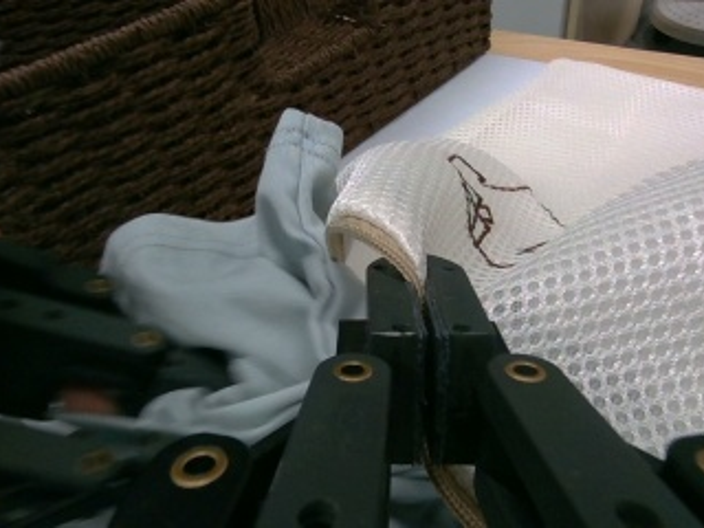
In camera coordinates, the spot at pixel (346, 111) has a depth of 30.8 centimetres.
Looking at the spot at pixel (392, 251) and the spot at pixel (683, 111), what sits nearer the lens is the spot at pixel (392, 251).
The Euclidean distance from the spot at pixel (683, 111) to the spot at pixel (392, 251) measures 28.1 centimetres.
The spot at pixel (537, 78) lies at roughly 33.8 centimetres from the camera.
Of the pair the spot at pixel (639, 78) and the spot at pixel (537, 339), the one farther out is the spot at pixel (639, 78).
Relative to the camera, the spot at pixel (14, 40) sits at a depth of 38.4 centimetres.
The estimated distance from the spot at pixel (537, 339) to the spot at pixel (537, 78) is 29.1 centimetres.
